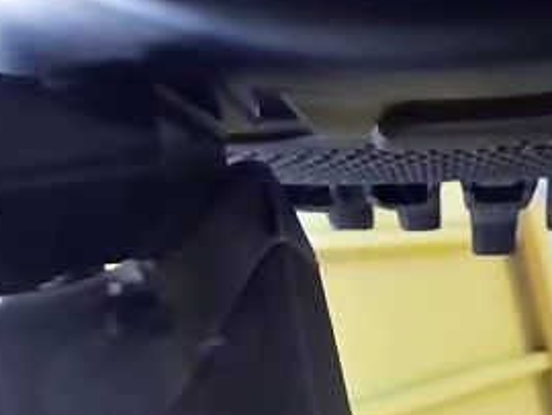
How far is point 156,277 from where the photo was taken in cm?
5.8

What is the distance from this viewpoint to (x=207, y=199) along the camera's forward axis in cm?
6.4

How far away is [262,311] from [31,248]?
22mm

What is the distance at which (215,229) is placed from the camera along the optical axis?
0.209 feet

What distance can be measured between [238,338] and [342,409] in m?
0.021

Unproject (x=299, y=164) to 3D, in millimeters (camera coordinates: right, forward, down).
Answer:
(3, 83, -5)

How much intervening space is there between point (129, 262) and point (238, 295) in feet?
0.038

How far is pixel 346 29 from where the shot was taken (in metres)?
0.056

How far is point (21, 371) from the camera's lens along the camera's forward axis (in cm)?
5.7

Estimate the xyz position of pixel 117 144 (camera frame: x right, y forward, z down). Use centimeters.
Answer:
(-1.4, 6.3, -0.6)

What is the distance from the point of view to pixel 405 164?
0.260 feet

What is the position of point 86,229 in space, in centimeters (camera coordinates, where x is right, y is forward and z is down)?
(-1.7, 6.2, 0.2)

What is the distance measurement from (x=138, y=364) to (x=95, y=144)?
0.070 feet

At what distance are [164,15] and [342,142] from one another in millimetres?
25

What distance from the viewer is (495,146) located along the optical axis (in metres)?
0.069

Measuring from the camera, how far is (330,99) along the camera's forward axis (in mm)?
64

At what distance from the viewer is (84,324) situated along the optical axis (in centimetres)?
5.6
